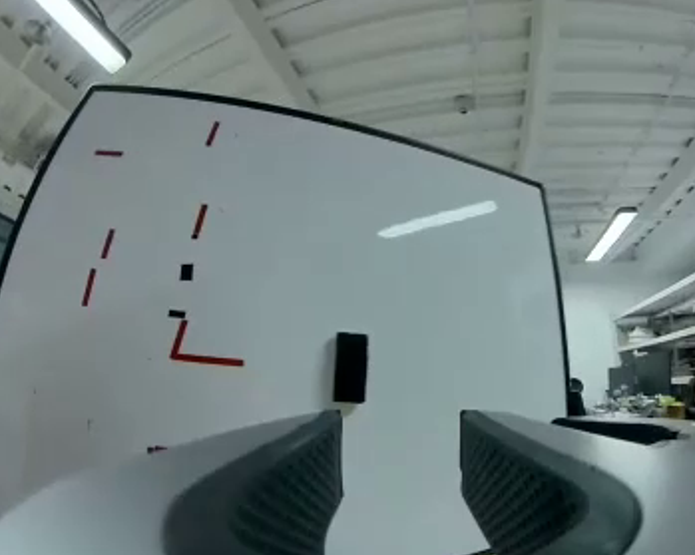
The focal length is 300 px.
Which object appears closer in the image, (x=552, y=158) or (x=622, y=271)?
(x=552, y=158)

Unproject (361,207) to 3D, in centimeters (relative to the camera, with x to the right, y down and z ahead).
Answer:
(2.6, -14.0, 59.4)

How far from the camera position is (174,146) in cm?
55.3

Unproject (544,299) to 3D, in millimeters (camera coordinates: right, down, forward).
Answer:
(472, 56, 625)

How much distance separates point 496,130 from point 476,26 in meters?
0.91

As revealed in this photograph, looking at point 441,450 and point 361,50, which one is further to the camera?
point 361,50

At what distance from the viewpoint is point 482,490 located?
0.08 metres

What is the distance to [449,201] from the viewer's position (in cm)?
64.5

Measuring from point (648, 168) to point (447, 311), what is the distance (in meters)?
3.22

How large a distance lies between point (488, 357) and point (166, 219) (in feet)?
2.19

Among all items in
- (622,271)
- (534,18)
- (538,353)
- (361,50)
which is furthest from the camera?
(622,271)

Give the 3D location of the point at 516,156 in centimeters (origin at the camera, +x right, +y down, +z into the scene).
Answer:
(145.8, -108.7, 225.3)

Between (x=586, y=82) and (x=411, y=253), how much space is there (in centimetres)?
209.5

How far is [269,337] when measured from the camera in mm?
493

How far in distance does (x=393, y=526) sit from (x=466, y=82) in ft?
7.35

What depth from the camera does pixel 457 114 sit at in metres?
1.95

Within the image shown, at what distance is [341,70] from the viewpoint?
5.711 ft

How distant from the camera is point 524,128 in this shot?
6.055 ft

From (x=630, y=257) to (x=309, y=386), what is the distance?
5154 mm

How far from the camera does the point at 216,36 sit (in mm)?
1530

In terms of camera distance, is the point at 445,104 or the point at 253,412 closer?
the point at 253,412

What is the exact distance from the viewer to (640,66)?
1.13 m

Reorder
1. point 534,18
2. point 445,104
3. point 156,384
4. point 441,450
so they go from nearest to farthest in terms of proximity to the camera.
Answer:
1. point 156,384
2. point 441,450
3. point 534,18
4. point 445,104
